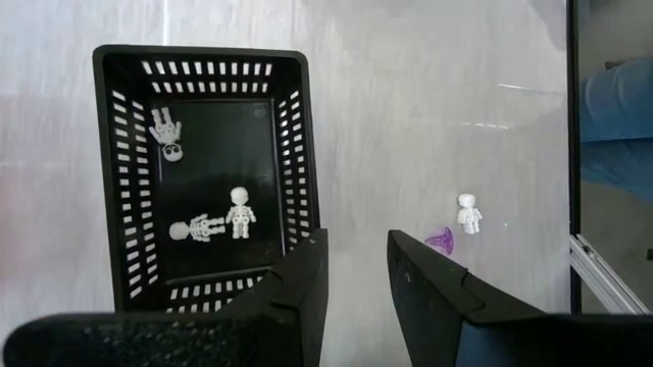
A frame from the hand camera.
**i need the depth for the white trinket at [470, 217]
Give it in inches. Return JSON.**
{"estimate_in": 11.2}

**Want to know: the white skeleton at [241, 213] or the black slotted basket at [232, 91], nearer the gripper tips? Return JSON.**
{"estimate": "white skeleton"}

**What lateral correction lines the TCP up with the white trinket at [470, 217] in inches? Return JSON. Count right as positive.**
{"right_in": 4.4}

